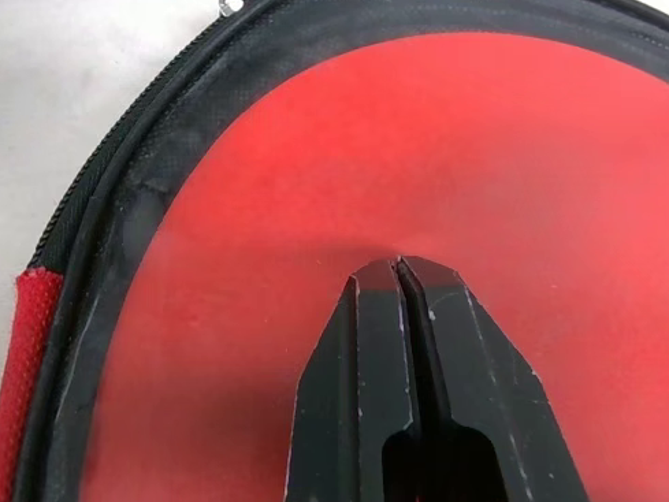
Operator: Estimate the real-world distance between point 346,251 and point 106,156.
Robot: 48 millimeters
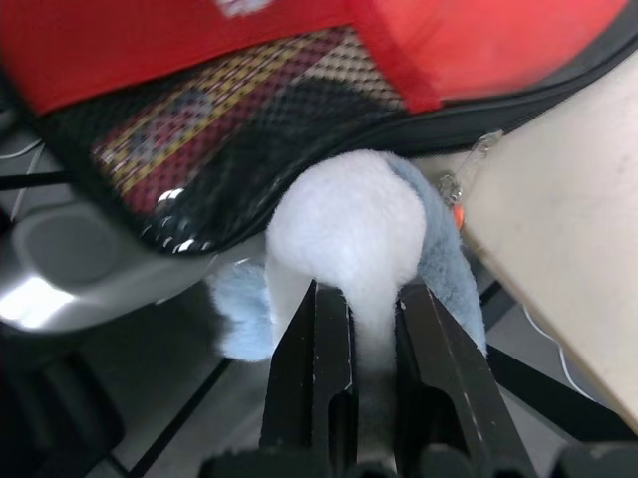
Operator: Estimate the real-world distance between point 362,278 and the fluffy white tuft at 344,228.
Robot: 11 millimeters
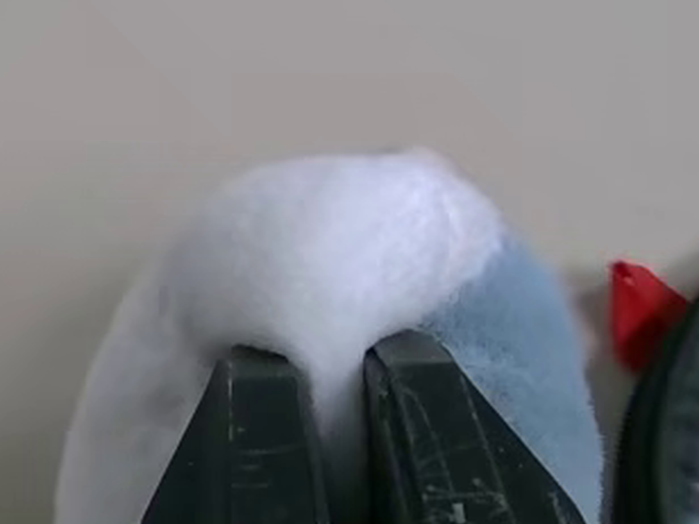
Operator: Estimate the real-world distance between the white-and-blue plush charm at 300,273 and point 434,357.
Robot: 15 millimeters
